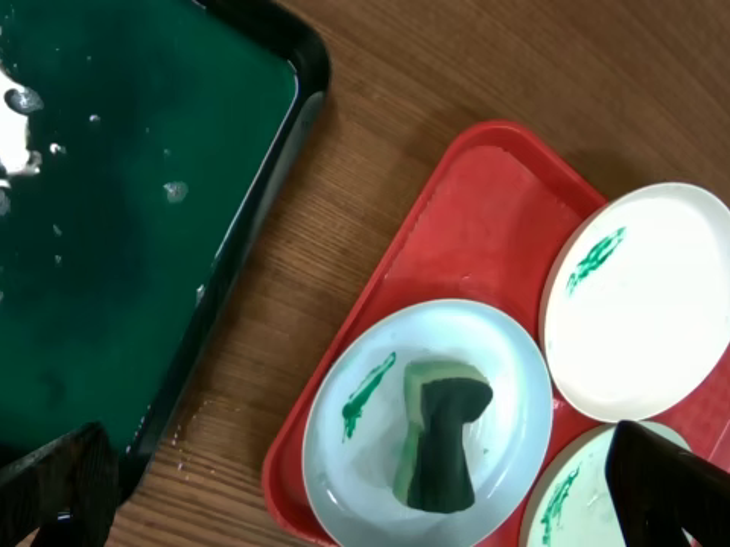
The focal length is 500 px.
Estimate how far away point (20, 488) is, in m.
0.070
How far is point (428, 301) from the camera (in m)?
0.312
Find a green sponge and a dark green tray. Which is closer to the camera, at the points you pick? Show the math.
Green sponge: pixel (447, 392), depth ≈ 30.7 cm
Dark green tray: pixel (184, 101), depth ≈ 26.5 cm
Depths: 26.5 < 30.7
Answer: dark green tray
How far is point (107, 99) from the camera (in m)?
0.252
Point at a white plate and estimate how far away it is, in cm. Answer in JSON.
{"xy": [455, 328], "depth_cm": 33.7}
